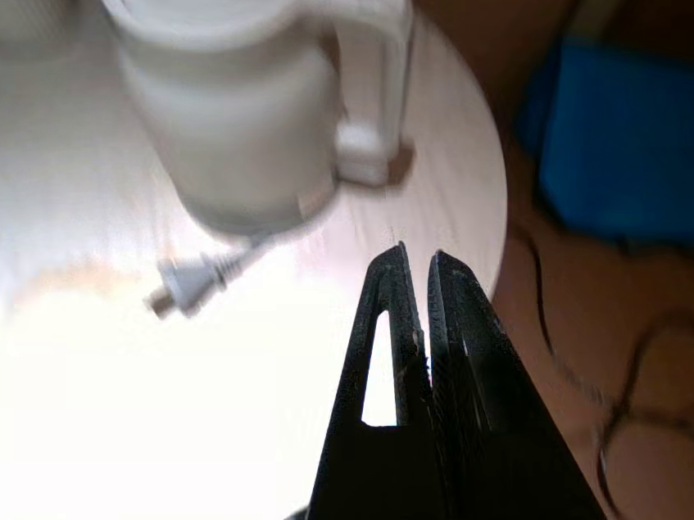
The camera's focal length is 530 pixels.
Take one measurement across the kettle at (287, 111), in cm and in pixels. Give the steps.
True size: about 16.0 cm
Endpoints: (138, 111), (402, 111)
Apparent size = 402 - 138 = 264 px
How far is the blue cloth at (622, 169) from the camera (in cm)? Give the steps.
True size: about 24.6 cm
Endpoints: (608, 237), (646, 56)
Apparent size = sqrt((646 - 608)^2 + (237 - 56)^2) = 185 px
Depth = focal length * true size / apparent size = 530 * 24.6 / 185 = 70.5 cm
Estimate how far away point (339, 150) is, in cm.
38.8
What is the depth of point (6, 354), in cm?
38.2
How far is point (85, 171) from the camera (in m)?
0.443
